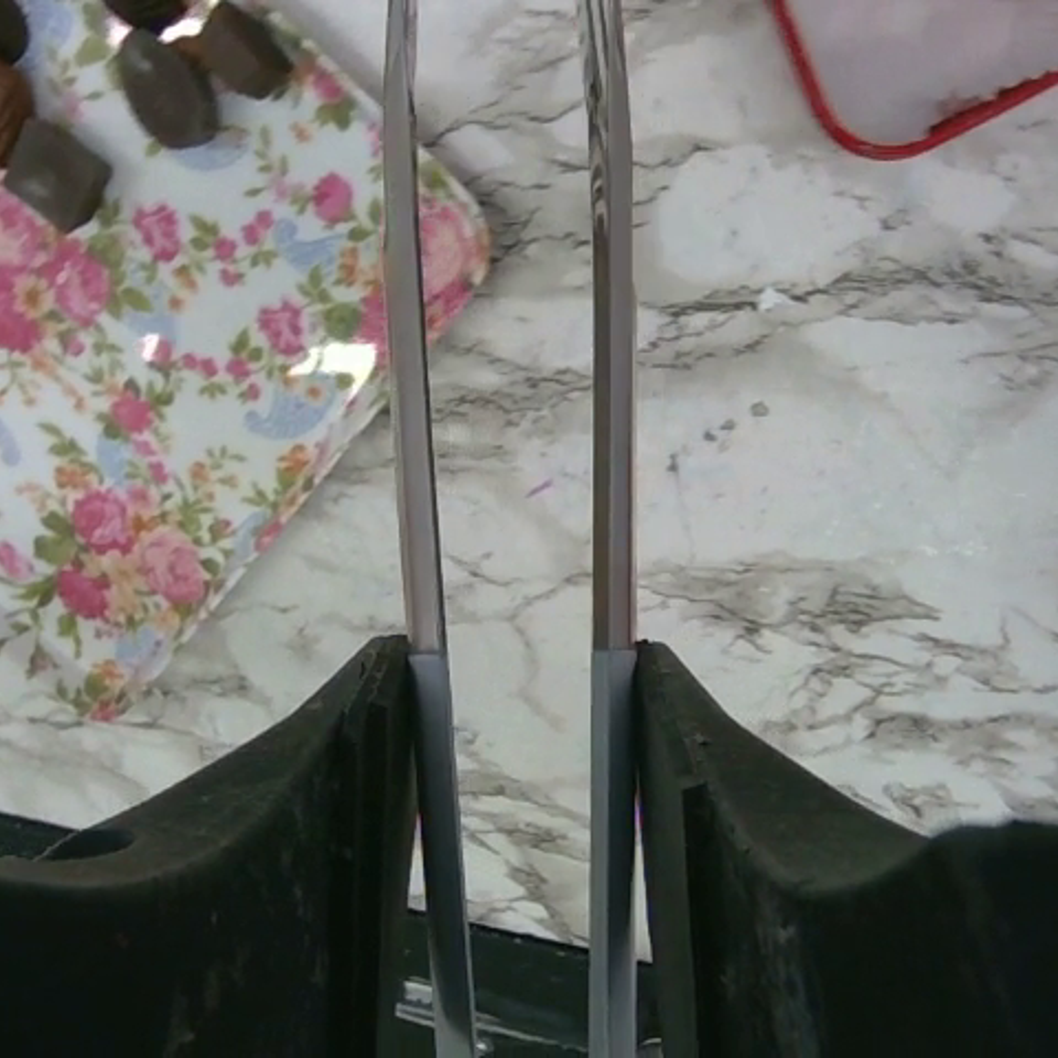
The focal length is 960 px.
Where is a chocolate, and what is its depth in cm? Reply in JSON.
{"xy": [58, 175], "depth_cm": 31.2}
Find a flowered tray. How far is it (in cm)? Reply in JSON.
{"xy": [65, 474], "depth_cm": 38.7}
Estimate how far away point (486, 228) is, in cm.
30.0
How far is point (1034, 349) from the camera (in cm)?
30.1
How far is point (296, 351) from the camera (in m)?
0.34
